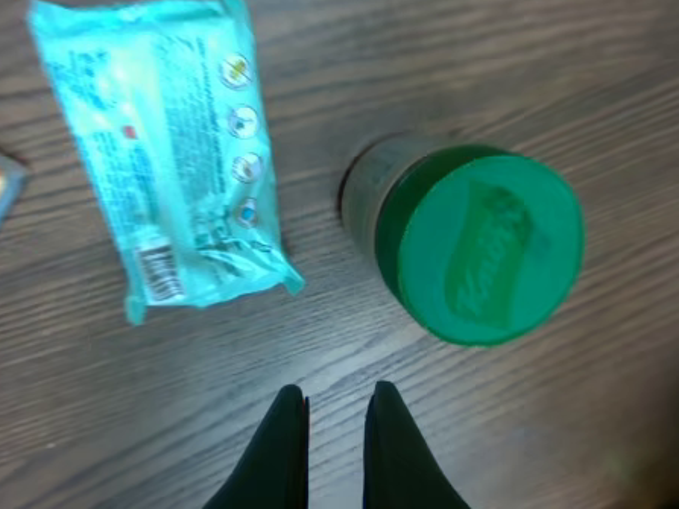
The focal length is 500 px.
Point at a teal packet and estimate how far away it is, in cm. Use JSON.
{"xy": [149, 61], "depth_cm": 17.4}
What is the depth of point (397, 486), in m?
0.060
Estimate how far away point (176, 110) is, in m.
0.180
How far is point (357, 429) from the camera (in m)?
0.269
